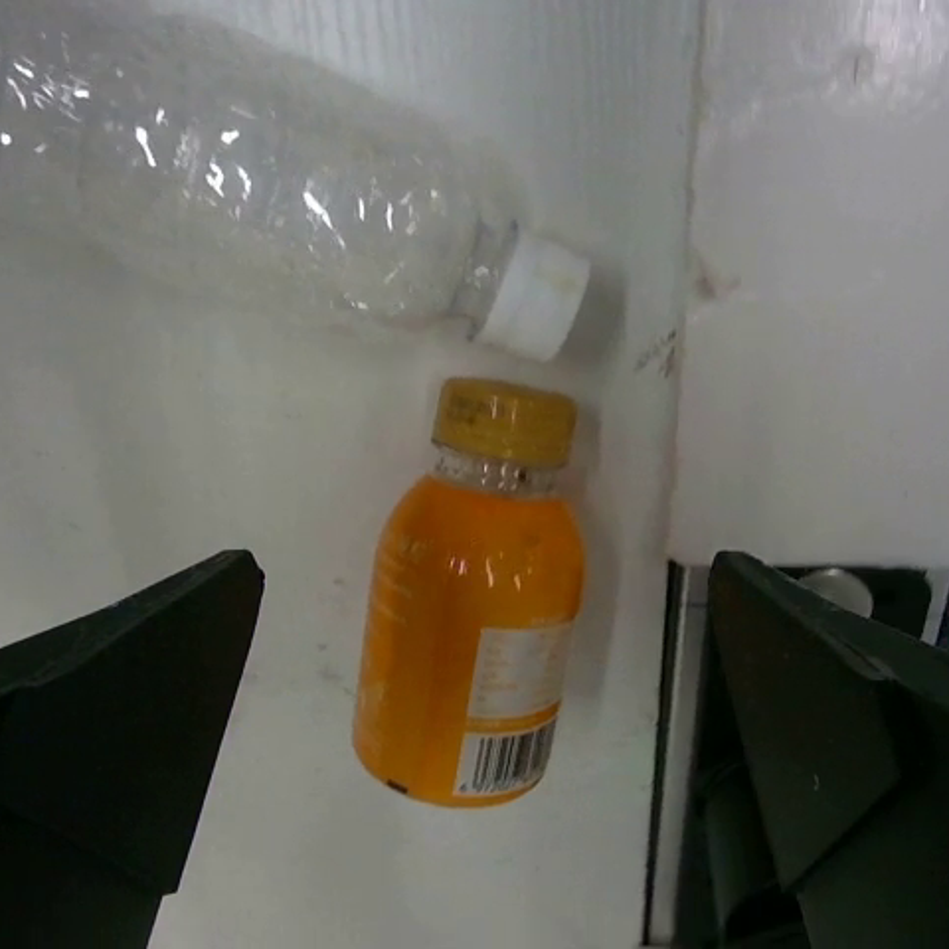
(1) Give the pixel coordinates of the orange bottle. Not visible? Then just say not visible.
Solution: x=475, y=633
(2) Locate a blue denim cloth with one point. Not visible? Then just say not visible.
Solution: not visible
